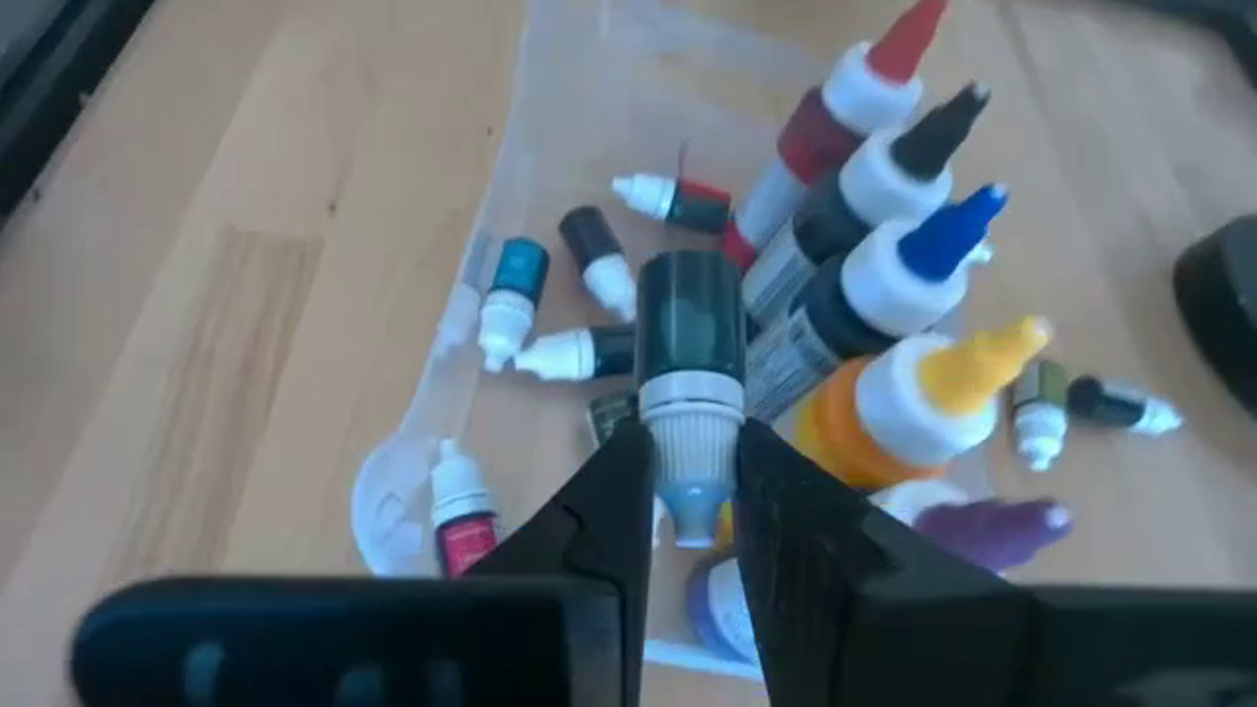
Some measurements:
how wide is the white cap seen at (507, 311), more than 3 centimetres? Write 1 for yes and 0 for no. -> 0
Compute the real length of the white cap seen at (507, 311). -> 2.6 centimetres
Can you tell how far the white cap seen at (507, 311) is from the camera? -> 21.2 centimetres
